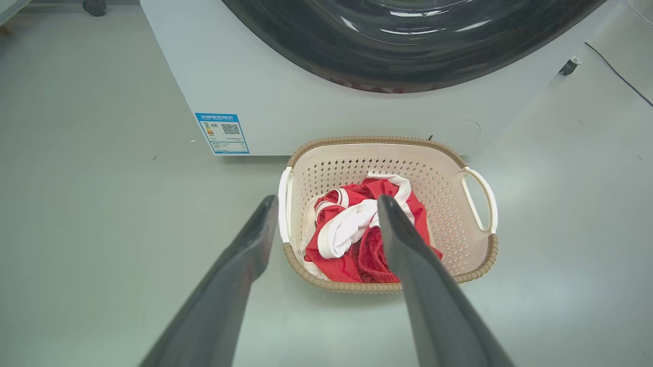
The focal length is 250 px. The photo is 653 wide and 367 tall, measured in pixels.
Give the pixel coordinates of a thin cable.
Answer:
(617, 74)

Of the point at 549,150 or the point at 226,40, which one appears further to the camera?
the point at 549,150

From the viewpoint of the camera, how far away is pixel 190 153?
1.786 ft

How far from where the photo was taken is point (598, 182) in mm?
635

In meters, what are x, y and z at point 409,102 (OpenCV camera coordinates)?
(0.137, -0.155, 0.414)

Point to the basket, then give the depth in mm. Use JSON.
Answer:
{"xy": [346, 167], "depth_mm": 451}

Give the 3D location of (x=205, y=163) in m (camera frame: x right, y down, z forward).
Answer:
(-0.266, -0.068, 0.535)

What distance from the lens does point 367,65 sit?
319 millimetres

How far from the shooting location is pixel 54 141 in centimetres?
52.3

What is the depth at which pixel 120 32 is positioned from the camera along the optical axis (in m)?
0.751

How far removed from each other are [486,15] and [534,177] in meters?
0.494

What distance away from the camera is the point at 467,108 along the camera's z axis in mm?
437

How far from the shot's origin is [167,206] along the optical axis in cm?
47.7

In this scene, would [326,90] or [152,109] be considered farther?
[152,109]

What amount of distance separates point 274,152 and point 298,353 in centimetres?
36.3

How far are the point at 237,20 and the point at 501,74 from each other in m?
0.392

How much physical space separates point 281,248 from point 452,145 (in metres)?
0.414

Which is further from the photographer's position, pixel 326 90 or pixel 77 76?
pixel 77 76

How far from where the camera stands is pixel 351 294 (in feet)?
1.417
